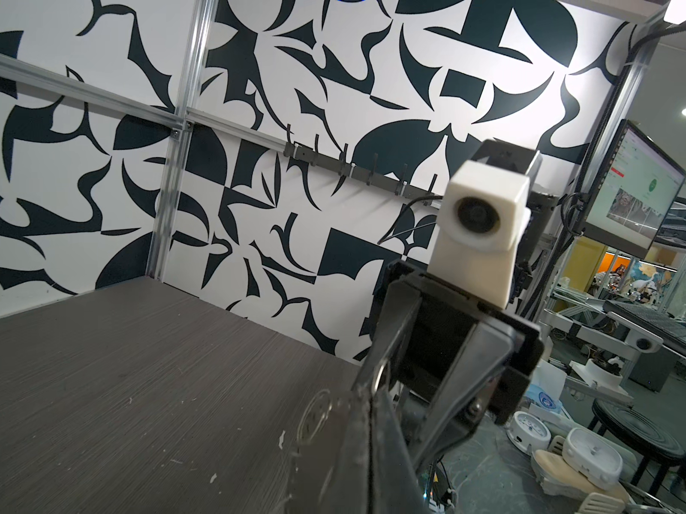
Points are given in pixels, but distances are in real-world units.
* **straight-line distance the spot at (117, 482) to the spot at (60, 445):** 9.5 cm
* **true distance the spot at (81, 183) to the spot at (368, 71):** 68.8 cm
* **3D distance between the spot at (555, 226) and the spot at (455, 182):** 70.6 cm
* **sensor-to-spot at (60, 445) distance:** 41.9 cm
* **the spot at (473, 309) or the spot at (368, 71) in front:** the spot at (473, 309)
